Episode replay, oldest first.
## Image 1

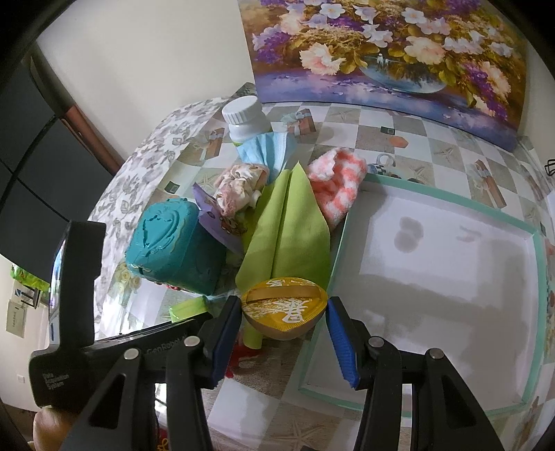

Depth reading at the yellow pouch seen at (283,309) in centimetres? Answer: 11.6 cm
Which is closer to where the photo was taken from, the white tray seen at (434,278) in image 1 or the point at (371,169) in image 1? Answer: the white tray seen at (434,278) in image 1
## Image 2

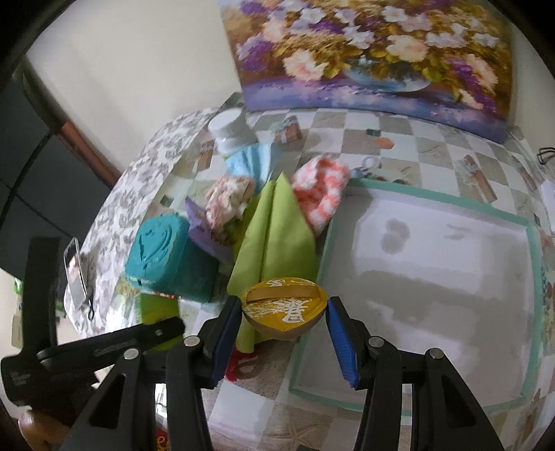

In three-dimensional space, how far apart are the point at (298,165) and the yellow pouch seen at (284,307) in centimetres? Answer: 24.2 cm
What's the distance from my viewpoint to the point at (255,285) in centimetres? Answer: 13.0 cm
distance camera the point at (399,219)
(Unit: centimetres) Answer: 22.1 cm
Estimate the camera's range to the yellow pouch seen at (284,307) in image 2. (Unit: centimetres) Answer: 11.7 cm
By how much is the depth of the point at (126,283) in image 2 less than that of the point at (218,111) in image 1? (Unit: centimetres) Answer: 11.4 cm
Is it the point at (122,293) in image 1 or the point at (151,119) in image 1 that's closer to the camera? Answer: the point at (122,293) in image 1
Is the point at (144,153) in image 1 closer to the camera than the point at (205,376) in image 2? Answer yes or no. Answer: no
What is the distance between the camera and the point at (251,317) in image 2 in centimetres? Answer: 11.0 cm
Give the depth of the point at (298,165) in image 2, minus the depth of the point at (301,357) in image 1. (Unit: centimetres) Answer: 12.2 cm
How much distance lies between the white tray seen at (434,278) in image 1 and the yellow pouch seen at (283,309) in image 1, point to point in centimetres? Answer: 16.8 cm
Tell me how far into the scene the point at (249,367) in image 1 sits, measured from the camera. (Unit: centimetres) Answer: 18.6 cm
